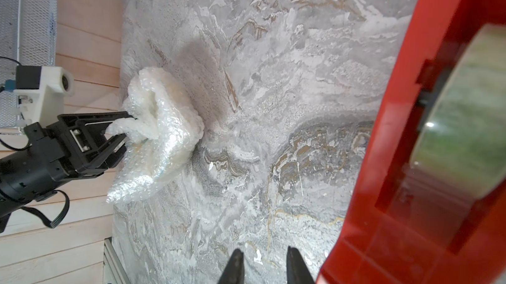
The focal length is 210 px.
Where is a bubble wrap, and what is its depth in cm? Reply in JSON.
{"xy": [166, 126], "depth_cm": 25.3}
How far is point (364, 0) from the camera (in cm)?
14.7
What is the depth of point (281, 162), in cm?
19.7
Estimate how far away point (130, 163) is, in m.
0.28
